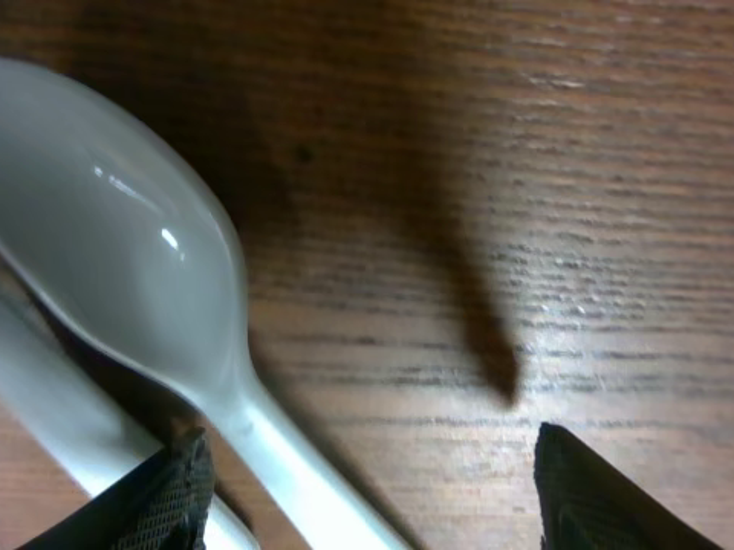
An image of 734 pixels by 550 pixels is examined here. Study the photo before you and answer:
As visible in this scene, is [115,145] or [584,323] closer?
[115,145]

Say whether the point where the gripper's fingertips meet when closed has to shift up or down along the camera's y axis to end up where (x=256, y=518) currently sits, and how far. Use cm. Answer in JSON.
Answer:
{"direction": "down", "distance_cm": 2.3}

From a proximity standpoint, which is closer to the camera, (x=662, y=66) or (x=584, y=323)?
(x=662, y=66)

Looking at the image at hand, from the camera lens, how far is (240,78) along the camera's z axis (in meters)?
0.07

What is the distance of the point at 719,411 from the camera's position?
0.358ft

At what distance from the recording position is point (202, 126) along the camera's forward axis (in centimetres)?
7.6

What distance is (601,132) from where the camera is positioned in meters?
0.08

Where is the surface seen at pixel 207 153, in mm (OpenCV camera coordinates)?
(-25, -19, 78)

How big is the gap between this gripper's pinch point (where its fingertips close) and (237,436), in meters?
0.02

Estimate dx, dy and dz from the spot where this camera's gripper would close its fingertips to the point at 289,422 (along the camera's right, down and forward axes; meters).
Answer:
(-0.014, -0.005, 0.006)

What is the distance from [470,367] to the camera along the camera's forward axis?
0.10 metres

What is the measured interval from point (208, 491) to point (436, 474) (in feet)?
0.16

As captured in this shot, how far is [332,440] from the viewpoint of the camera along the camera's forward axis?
4.18 inches

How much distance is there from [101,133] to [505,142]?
0.06 meters

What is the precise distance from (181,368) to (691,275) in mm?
95

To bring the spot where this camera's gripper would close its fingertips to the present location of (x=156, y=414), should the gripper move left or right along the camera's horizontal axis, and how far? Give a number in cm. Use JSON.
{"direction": "left", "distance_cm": 4.1}

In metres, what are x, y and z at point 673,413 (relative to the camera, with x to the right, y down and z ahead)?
(0.067, 0.030, 0.109)

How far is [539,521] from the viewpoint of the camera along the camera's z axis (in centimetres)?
12.2

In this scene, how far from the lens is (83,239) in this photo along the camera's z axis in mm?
73

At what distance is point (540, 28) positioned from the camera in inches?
2.89

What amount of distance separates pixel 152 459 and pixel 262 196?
4.6 cm

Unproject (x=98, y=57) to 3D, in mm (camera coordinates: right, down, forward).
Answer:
(-39, -32, 71)

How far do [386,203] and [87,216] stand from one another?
4.6 centimetres

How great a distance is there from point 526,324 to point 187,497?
0.07m
